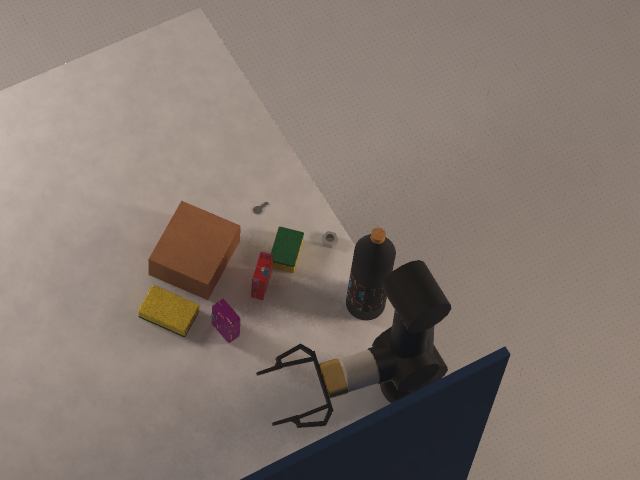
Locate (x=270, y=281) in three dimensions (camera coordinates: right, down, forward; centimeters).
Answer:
(-11.0, 9.2, 423.1)

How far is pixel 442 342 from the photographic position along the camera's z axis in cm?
494.4

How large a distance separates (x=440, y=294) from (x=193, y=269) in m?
0.68

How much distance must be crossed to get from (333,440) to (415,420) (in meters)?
0.22

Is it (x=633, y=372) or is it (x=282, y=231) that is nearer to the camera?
(x=282, y=231)

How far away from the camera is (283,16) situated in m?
5.41

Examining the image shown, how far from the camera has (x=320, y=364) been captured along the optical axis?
3814 millimetres

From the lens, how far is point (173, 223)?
165.46 inches

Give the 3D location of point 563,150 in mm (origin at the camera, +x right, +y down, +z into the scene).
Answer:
(670, -246, 5255)

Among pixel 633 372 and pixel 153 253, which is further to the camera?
pixel 633 372

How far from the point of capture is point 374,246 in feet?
13.01

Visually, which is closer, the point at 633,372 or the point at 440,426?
the point at 440,426

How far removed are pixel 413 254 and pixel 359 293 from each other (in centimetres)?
98.0

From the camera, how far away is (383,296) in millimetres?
4126

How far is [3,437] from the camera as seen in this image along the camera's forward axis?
4.01 m

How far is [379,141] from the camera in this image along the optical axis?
5.23m

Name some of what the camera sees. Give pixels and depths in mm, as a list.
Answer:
- sponge [168,311]: 4147 mm

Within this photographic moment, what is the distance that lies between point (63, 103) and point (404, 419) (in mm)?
1224
